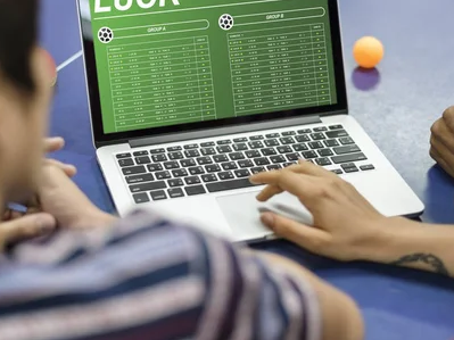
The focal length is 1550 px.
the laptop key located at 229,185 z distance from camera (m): 1.68
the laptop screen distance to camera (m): 1.77
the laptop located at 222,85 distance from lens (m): 1.77
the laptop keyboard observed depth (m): 1.72
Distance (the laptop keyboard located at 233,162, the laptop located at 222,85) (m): 0.10
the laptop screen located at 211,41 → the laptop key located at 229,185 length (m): 0.19
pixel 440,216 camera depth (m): 1.68
